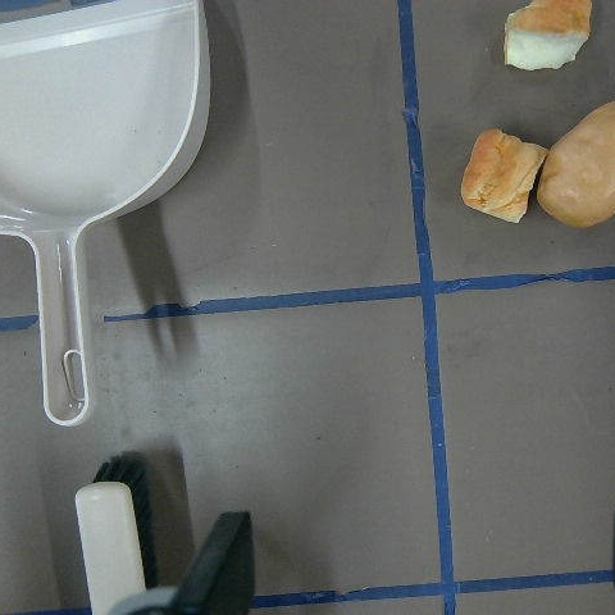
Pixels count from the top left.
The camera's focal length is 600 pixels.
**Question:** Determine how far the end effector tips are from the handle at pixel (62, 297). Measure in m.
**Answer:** 0.322 m

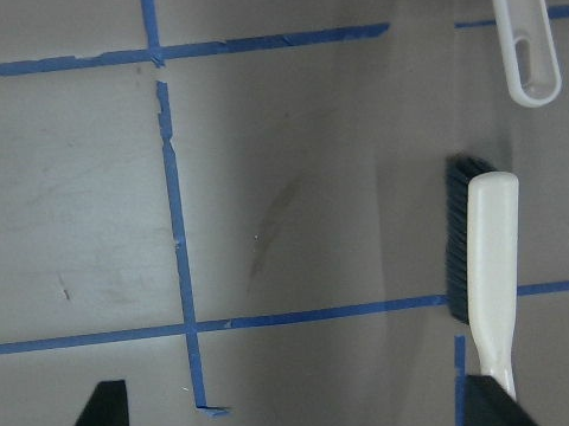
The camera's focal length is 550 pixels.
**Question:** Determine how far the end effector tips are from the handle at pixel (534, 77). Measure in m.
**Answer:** 0.305 m

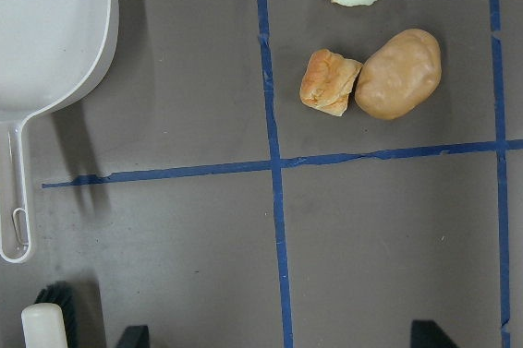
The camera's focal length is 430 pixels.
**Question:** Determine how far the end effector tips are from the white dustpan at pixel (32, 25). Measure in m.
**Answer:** 0.423 m

